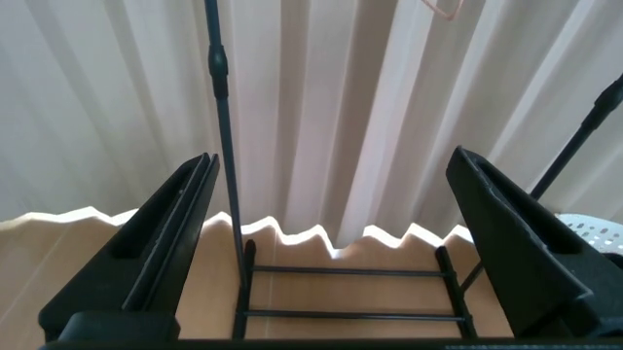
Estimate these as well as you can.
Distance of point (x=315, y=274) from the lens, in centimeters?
120.3 cm from the camera.
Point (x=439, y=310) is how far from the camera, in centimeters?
Close to 112.5 cm.
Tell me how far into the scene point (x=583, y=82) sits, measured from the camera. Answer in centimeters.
Around 86.4 cm.
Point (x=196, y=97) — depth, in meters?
It's roughly 0.931 m from the lens.
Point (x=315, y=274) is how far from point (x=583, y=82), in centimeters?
~101.3 cm
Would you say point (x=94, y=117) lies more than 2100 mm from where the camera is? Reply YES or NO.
NO.
